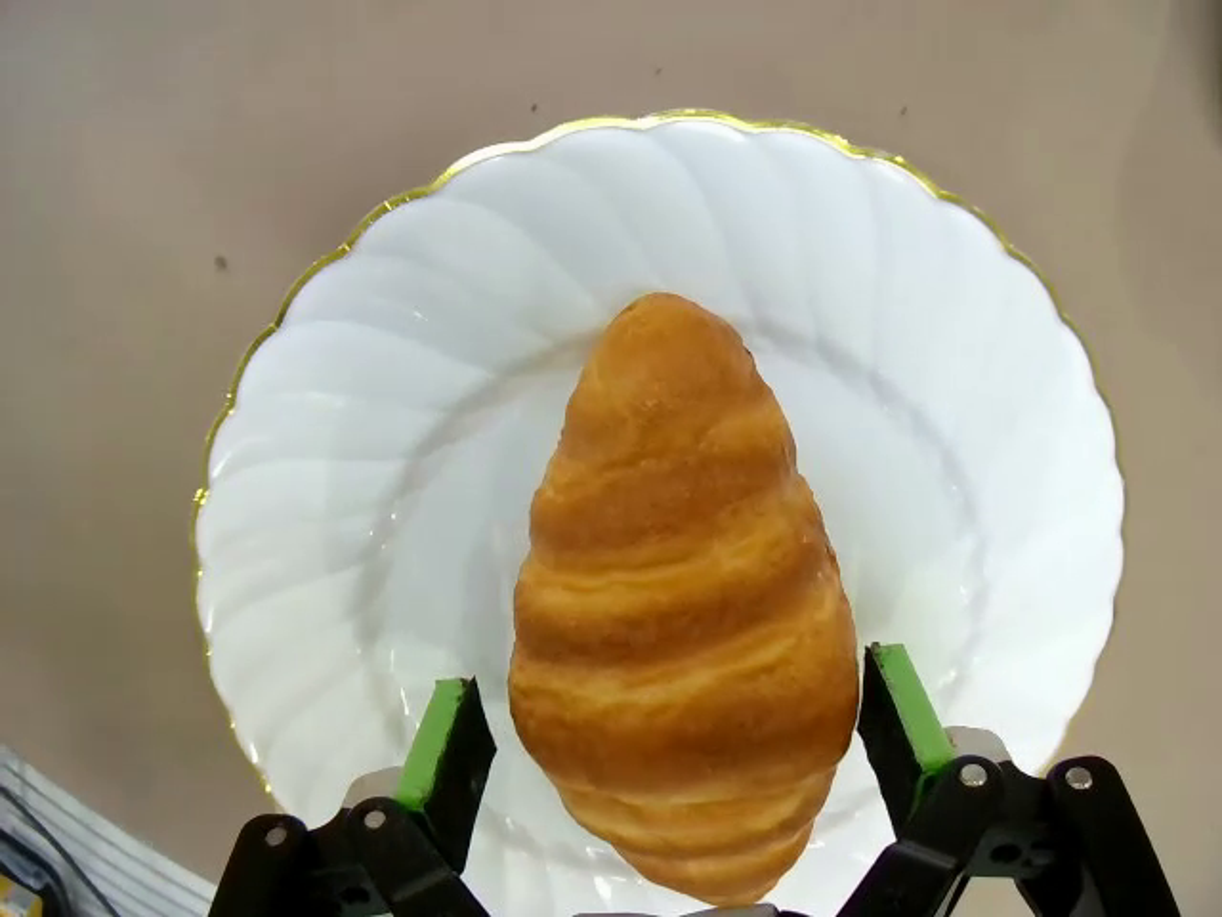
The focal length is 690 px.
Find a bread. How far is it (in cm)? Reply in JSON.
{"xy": [669, 514], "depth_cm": 11.3}
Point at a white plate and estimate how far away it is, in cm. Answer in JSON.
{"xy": [361, 480], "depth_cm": 13.4}
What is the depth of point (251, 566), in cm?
13.5
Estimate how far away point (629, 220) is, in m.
0.120
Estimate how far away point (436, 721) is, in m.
0.119
